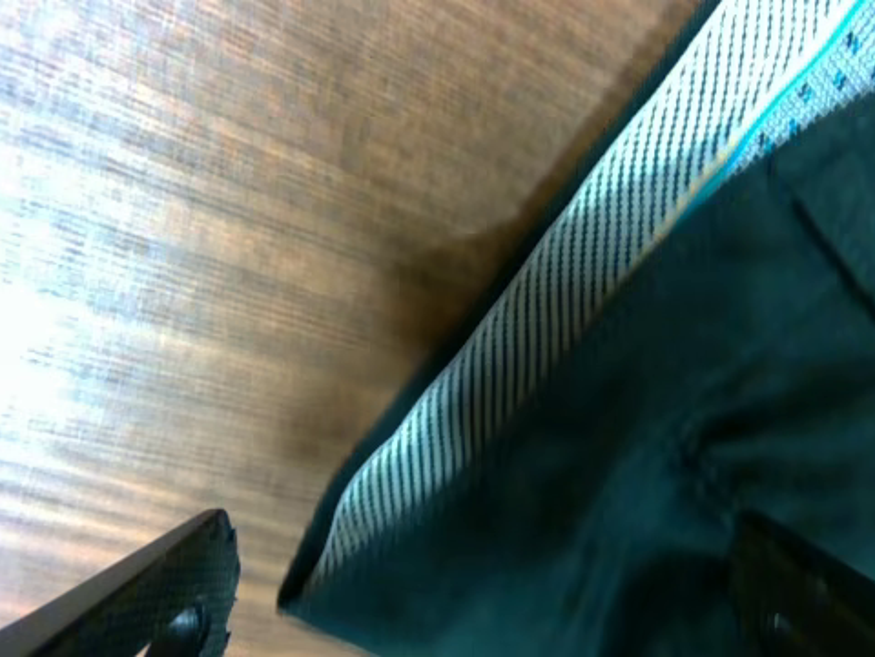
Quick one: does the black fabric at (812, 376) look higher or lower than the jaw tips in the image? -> higher
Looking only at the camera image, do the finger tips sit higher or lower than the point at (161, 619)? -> higher
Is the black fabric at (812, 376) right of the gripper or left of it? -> right
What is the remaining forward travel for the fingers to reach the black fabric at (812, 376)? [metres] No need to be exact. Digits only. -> 0.04
